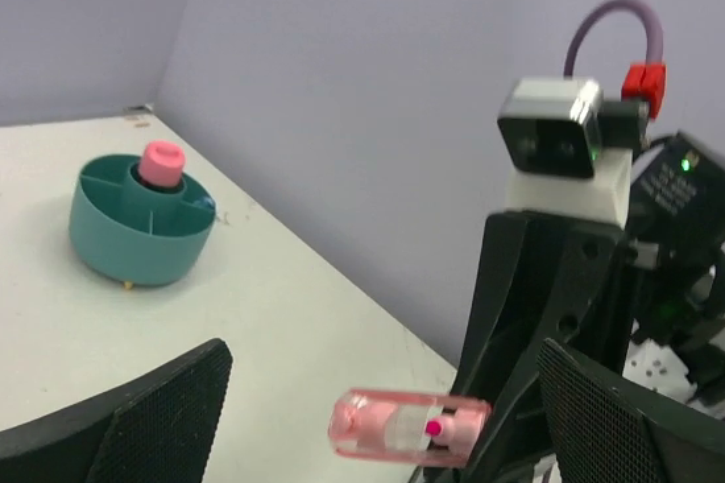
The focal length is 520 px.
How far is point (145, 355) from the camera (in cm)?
54.5
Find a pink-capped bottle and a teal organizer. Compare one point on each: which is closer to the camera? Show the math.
Pink-capped bottle: pixel (388, 425), depth: about 19.8 cm
Teal organizer: pixel (141, 234), depth: about 53.5 cm
Depths: 19.8 < 53.5
Closer: pink-capped bottle
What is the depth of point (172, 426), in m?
0.114
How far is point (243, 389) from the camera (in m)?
0.581
